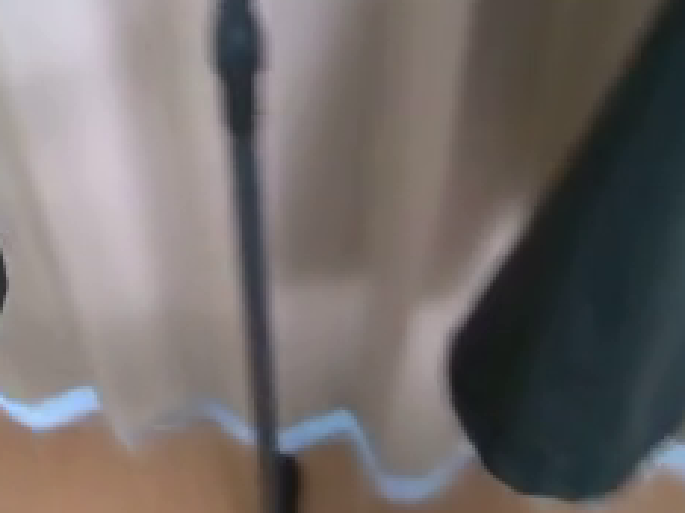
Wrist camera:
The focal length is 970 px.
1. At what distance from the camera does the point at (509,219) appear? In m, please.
Around 1.048 m.
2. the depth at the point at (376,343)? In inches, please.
Around 46.5 in.
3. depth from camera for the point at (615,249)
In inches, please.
Around 17.3 in.
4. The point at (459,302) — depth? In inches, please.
Around 43.1 in.
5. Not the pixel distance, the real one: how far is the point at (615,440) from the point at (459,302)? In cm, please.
Around 60.6 cm.
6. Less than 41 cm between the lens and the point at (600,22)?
No.
